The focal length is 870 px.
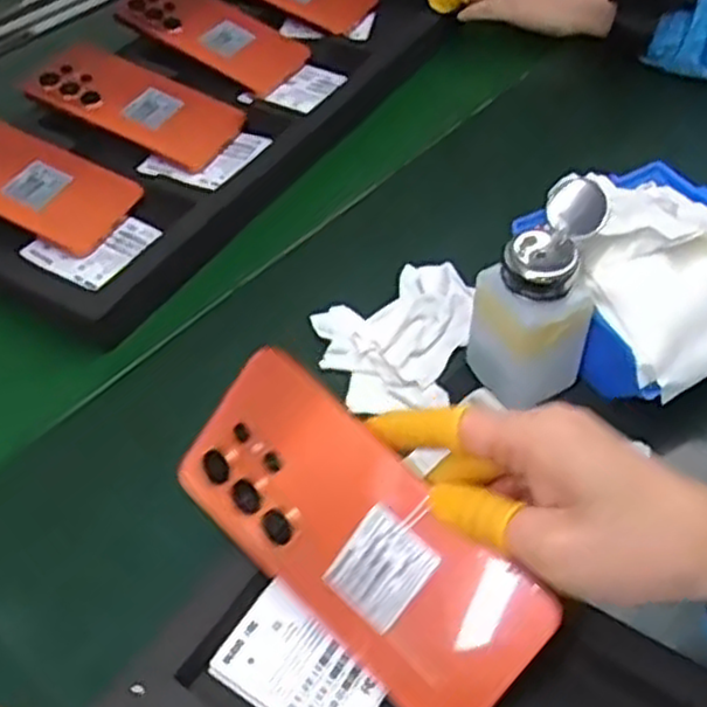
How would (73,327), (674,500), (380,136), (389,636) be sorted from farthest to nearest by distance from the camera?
(380,136), (73,327), (389,636), (674,500)

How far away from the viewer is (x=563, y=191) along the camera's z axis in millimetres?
447

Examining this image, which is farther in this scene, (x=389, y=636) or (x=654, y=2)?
(x=654, y=2)

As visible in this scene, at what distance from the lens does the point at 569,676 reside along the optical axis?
37.4 centimetres

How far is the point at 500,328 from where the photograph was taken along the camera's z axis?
0.48m

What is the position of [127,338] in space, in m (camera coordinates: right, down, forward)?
(-0.146, -0.010, 0.571)

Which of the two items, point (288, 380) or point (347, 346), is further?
point (347, 346)

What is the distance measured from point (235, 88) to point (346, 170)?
0.15 metres

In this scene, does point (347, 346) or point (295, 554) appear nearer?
point (295, 554)

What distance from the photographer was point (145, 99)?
685 millimetres

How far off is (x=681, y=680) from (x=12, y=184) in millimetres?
533

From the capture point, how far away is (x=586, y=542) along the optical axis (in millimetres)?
293

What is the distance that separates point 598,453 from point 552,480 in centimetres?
2.0

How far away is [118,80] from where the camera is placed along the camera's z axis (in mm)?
695

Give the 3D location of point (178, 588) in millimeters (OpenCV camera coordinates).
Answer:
(-84, 113, 422)

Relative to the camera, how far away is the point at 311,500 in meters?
0.37

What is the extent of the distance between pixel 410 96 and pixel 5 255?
0.32 m

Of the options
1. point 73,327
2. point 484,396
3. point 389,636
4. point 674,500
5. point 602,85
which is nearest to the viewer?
point 674,500

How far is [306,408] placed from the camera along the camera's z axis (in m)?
0.38

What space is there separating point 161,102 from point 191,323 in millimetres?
213

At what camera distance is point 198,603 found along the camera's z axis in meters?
0.40

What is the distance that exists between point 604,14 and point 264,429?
48.3 cm

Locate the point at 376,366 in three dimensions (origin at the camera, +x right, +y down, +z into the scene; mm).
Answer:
(14, 8, 523)
